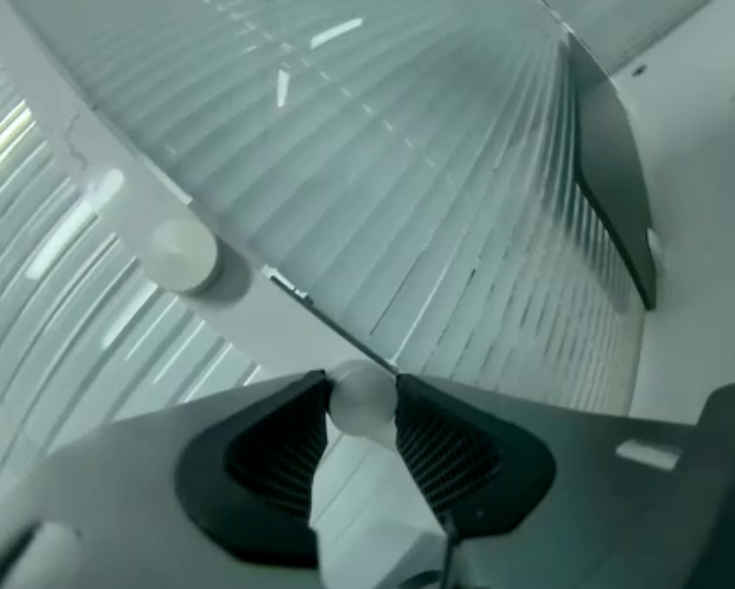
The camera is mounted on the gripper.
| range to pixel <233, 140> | 12.8 centimetres |
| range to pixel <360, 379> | 10.7 centimetres |
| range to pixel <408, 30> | 19.4 centimetres |
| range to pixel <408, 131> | 17.5 centimetres |
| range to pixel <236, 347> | 10.8 centimetres |
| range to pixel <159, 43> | 10.6 centimetres |
